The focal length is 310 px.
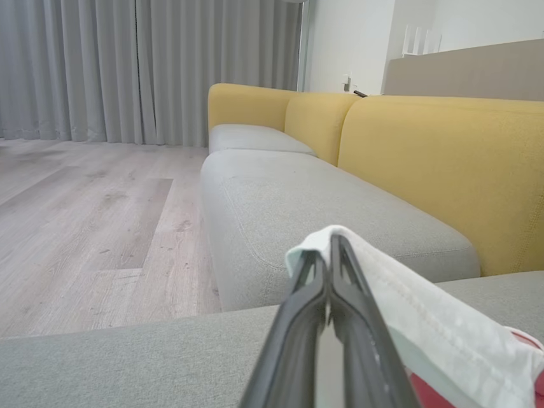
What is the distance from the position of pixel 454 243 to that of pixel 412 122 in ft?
1.707

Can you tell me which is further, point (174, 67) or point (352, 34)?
point (174, 67)

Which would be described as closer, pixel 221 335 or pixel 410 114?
pixel 221 335

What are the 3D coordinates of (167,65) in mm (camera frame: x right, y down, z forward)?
(-990, -1324, 3228)

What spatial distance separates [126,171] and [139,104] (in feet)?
4.106

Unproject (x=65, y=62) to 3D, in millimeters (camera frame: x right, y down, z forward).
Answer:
(-1816, -1260, 3083)

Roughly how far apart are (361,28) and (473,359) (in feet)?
7.545

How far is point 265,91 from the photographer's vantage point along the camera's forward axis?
8.866 ft

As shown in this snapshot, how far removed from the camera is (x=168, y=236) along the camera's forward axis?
1394mm

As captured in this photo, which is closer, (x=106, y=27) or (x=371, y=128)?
(x=371, y=128)

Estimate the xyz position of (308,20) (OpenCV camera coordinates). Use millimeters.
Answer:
(364, -1805, 3091)

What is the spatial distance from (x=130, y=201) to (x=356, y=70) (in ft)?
5.266

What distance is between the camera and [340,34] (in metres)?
2.332

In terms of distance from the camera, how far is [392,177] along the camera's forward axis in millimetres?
1101

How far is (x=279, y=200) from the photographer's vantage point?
2.567ft

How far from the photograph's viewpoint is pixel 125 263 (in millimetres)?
1168

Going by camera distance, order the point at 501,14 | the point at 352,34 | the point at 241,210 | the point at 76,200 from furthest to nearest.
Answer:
the point at 352,34 > the point at 76,200 > the point at 501,14 > the point at 241,210

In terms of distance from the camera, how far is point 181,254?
124.5 centimetres

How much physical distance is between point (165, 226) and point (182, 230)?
0.079m

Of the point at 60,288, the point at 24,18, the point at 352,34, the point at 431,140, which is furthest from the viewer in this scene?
the point at 24,18

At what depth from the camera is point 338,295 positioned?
7.8cm

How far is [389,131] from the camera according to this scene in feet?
3.731

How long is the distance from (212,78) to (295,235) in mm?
3083
